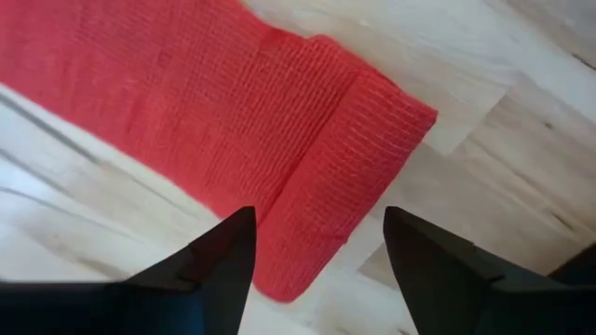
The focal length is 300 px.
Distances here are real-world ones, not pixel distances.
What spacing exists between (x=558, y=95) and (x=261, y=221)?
0.121 m

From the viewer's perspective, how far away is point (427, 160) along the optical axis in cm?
11.8

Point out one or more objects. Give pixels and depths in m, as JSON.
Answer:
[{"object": "short flat roll", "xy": [345, 177], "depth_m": 0.113}]

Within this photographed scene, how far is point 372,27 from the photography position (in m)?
0.104

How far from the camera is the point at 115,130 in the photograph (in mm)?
133

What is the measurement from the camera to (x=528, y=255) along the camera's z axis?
0.127 m

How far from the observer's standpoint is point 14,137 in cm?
14.3

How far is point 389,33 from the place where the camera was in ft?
0.340

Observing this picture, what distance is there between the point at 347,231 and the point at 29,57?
0.154m

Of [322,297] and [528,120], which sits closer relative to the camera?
[528,120]

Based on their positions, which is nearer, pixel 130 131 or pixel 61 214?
pixel 130 131

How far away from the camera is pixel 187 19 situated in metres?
0.115

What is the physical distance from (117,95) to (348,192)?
10.6 cm

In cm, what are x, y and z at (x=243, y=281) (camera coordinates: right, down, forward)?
(-1.4, 3.1, 7.9)

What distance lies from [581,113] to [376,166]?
7.4 cm

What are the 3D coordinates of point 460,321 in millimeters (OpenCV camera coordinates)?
(36, 34, 65)

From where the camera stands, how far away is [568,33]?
9.6 cm

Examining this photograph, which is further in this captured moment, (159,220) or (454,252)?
(159,220)
